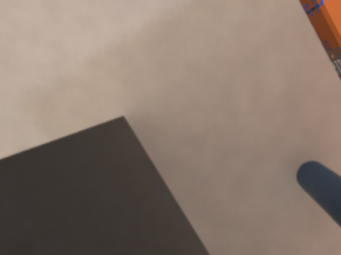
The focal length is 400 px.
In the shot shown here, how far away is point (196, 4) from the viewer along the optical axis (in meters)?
1.10

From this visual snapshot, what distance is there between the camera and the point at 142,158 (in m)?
1.07

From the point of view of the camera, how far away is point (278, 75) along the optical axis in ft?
3.62

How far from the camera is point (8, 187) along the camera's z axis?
1.460 feet

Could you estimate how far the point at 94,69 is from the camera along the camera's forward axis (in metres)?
1.15

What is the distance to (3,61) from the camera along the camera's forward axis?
1.16 m

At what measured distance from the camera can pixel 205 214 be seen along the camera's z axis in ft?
3.81

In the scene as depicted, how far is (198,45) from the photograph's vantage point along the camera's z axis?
1.11m

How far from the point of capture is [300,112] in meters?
1.11
